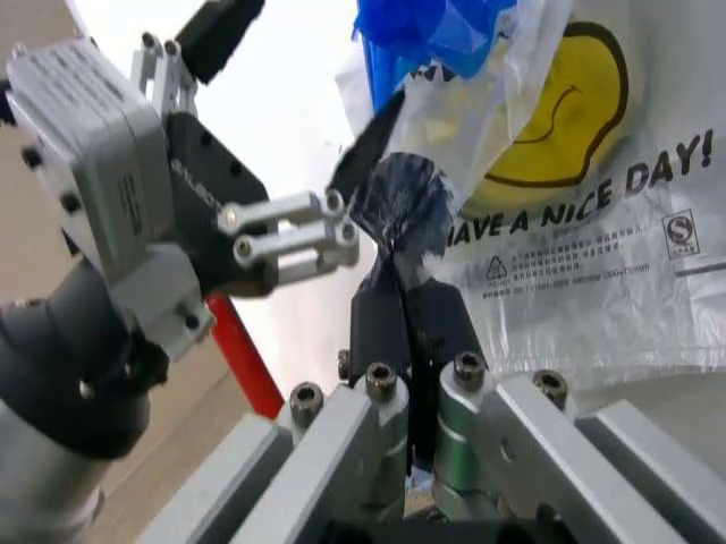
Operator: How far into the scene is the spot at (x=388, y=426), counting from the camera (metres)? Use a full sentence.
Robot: Seen from the camera, the spot at (x=388, y=426) lies at a depth of 0.089 m.
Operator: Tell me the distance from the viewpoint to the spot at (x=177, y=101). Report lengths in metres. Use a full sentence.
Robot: Looking through the camera, the spot at (x=177, y=101) is about 0.195 m away.
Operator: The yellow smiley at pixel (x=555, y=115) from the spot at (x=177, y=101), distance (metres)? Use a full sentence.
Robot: The actual distance between the yellow smiley at pixel (x=555, y=115) and the spot at (x=177, y=101) is close to 0.250 m.
